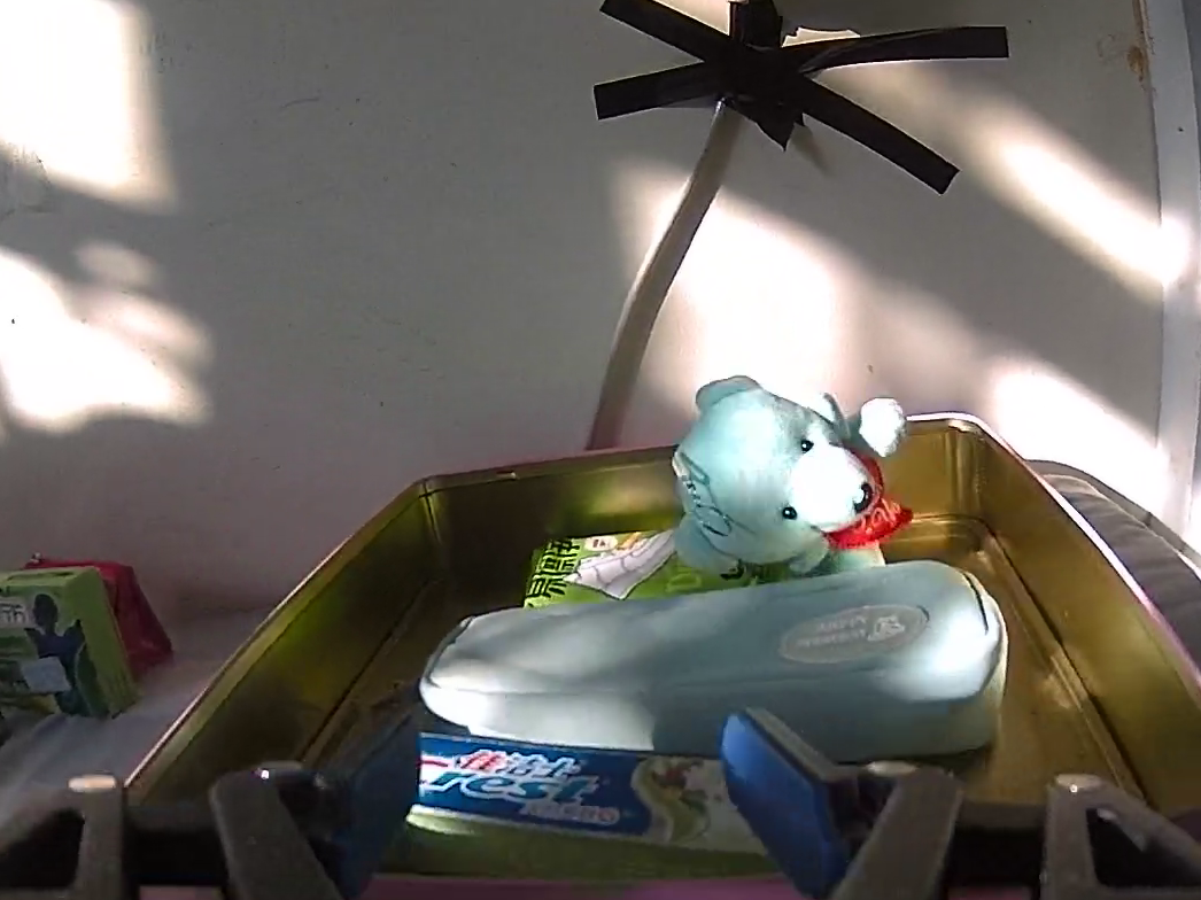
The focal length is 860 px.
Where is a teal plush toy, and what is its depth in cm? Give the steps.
Position in the image: (776, 479)
Edge pixels: (675, 474), (879, 477)
Apparent size = sqrt((879 - 675)^2 + (477 - 474)^2) = 204 px
Physical size: about 9.2 cm
Depth = focal length * physical size / apparent size = 860 * 9.2 / 204 = 38.8 cm
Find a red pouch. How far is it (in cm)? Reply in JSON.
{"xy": [145, 639], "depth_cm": 45.5}
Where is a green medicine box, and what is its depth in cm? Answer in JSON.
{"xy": [36, 634], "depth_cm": 39.4}
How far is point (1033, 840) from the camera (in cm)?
8.0
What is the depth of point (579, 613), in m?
0.353
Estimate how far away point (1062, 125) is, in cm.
39.8
